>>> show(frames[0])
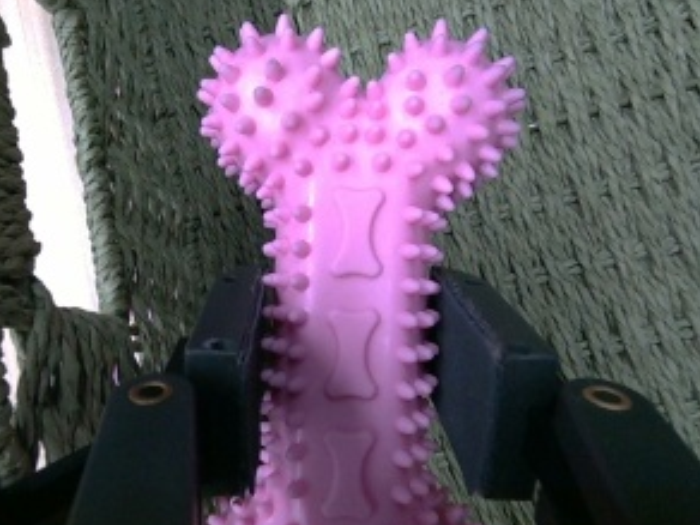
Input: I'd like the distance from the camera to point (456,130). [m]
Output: It's 0.084 m away.
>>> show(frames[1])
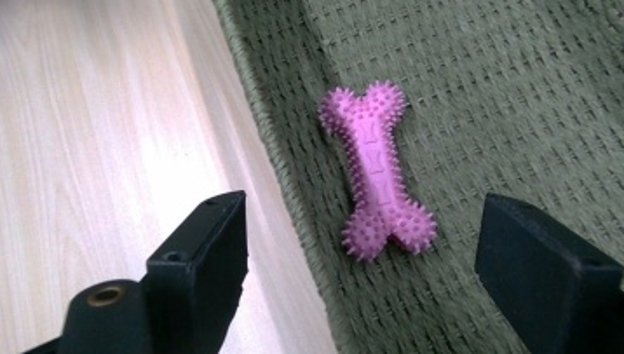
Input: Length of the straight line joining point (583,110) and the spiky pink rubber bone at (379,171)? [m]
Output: ~0.159 m
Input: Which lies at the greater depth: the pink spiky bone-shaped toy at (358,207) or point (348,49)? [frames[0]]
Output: It would be point (348,49).
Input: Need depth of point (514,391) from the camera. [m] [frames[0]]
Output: Approximately 0.070 m.
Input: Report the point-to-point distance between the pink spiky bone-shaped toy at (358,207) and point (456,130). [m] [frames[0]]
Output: Somewhere around 0.020 m.
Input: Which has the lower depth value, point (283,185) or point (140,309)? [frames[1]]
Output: Going with point (140,309).
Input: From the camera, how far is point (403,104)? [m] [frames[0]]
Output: It's 0.083 m away.
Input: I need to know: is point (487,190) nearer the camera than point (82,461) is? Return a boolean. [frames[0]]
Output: false
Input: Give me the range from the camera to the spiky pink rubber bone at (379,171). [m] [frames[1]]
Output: Estimated at 0.236 m.
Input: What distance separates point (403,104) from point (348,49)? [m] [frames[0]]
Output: Just about 0.125 m.
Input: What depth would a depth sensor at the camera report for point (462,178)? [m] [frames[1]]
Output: Its depth is about 0.257 m.
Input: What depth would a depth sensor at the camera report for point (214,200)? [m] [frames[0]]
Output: I'd say 0.190 m.
